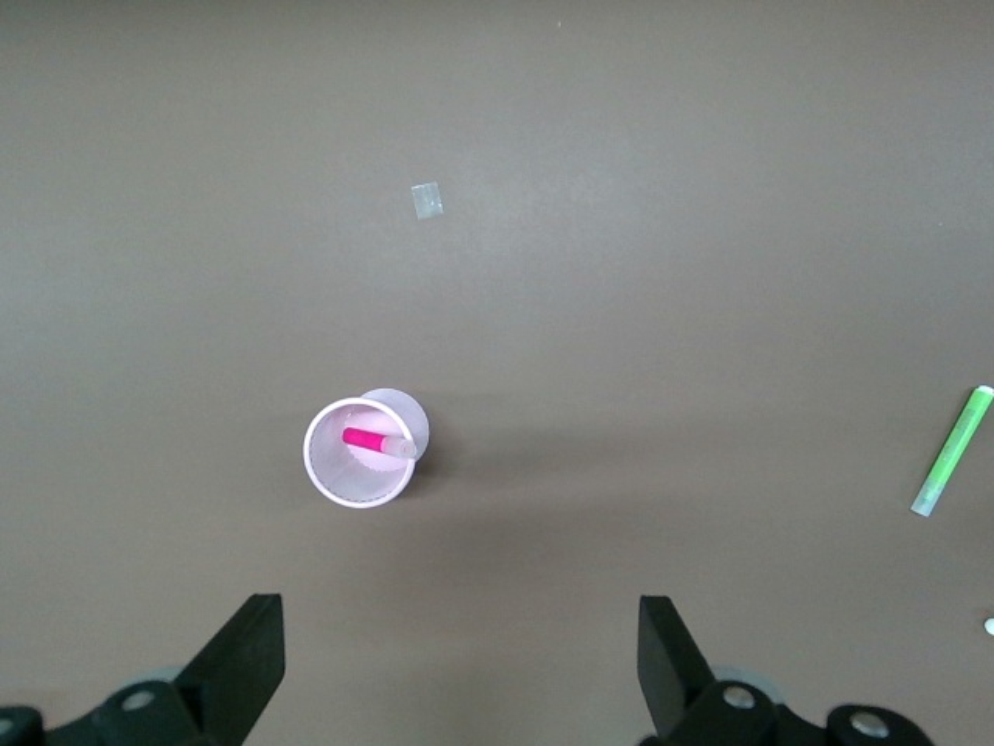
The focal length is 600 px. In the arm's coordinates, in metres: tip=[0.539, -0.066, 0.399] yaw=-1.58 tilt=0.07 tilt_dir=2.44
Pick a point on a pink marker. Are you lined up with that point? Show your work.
Pink marker: pixel (398, 446)
Going straight down, the gripper lands at: (510, 384)
Error right in the picture ≈ -0.084 m
Error up in the picture ≈ -0.031 m
Picture right, in the arm's axes = (cos(yaw), sin(yaw)) = (cos(-1.58), sin(-1.58)) = (-0.009, -1.000)
Picture up, in the arm's axes = (-sin(yaw), cos(yaw)) = (1.000, -0.009)
Move = error right × picture right + error up × picture up = -0.084 × (-0.009, -1.000) + (-0.031) × (1.000, -0.009) = (-0.030, 0.084) m
New position = tip + move = (0.539, -0.066) + (-0.030, 0.084) = (0.509, 0.018) m
Length of the move = √((-0.030)² + 0.084²) = 0.089 m
Lined up (within 0.02 m)? 0.089 ≥ 0.02, so no
